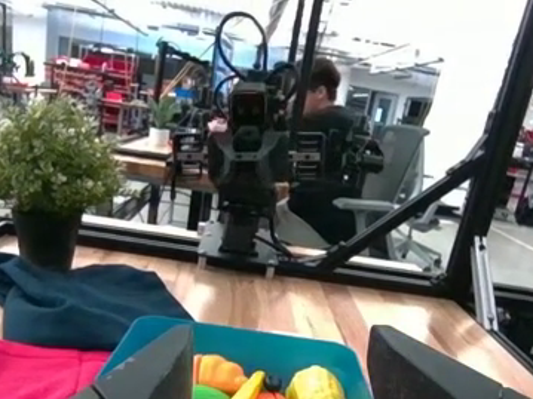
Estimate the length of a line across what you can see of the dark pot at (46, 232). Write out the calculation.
Real span ≈ 6.9 cm
Opposite edges: (18, 239), (74, 242)
Apparent span = √((74 − 18)² + (242 − 239)²) = 56 px
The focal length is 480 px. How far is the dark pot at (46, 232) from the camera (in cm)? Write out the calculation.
Depth = focal length × real span ÷ apparent span = 480 × 6.9 ÷ 56 = 59.1 cm
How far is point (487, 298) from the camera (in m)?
0.724
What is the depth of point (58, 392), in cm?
38.9
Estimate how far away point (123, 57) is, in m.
4.800
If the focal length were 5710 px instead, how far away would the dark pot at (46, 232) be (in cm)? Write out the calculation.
Depth = focal length × real span ÷ apparent span = 5710 × 6.9 ÷ 56 = 703.6 cm
